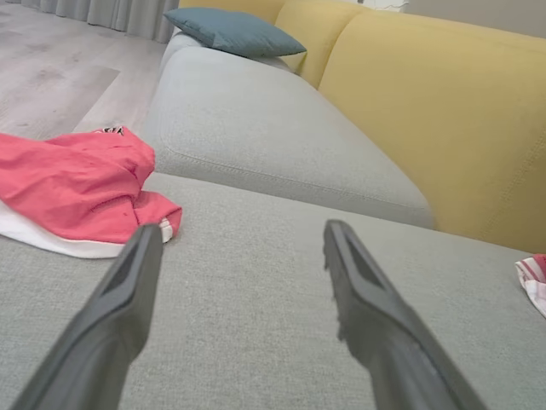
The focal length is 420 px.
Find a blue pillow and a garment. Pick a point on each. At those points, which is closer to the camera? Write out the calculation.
Blue pillow: pixel (234, 32), depth ≈ 169.6 cm
Garment: pixel (48, 192), depth ≈ 32.9 cm
Comparison: 32.9 < 169.6
Closer: garment
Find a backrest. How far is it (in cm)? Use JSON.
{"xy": [525, 126], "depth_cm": 69.3}
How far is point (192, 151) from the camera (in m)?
0.687
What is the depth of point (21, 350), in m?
0.237
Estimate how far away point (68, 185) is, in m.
0.341
